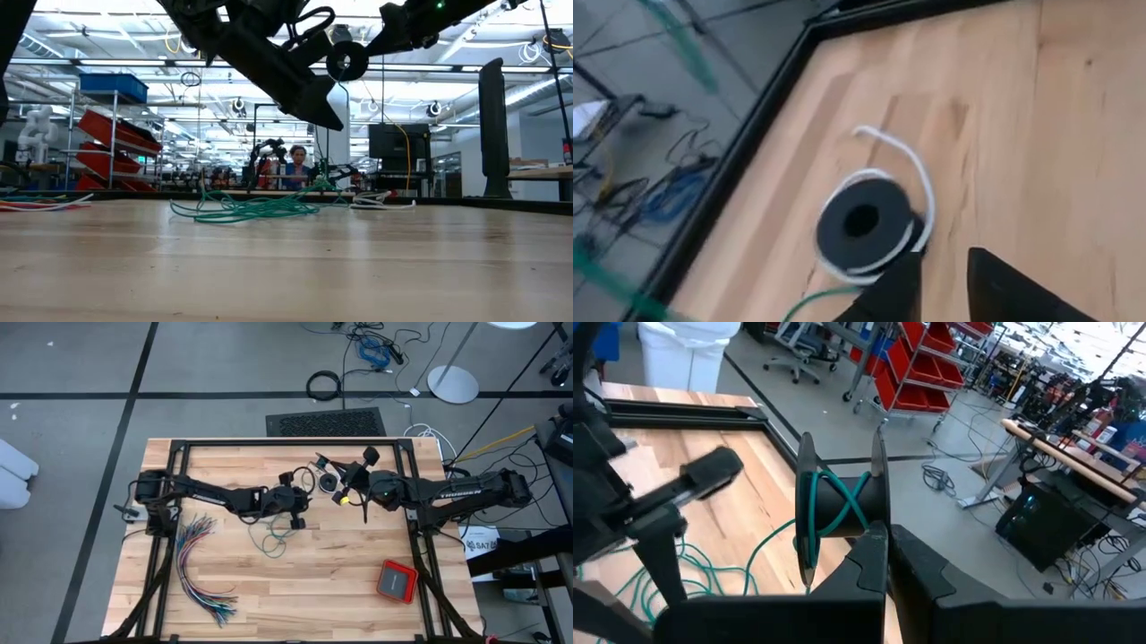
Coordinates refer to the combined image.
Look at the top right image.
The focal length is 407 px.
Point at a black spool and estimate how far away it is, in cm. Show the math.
Pixel: (863, 222)
Endpoints: (825, 261), (906, 194)
Span in pixels = √((906 - 825)² + (261 - 194)²) = 105 px
True span ≈ 6.6 cm
Depth = focal length · true span / span in pixels = 407 · 6.6 / 105 = 25.6 cm
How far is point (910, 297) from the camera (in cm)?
7.6
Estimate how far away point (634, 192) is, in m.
1.953
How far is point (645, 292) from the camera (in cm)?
32.1
